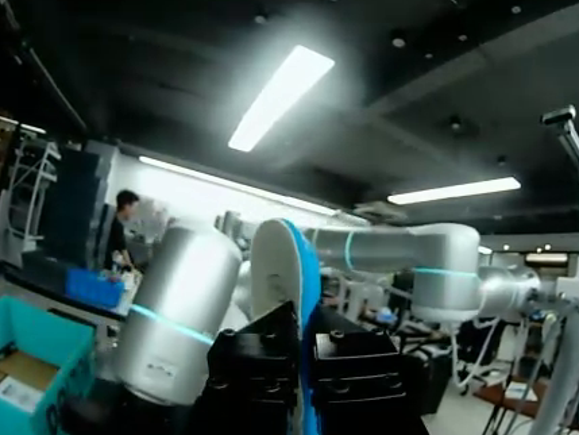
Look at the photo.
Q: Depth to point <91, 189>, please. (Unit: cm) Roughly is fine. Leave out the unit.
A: 145
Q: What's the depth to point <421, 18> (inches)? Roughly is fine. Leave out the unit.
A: 64
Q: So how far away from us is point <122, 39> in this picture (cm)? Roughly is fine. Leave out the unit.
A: 237
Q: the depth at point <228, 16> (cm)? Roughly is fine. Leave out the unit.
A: 204
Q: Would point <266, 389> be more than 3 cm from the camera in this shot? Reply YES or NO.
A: YES
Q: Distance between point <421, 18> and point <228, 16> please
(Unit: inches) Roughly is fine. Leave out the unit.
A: 65
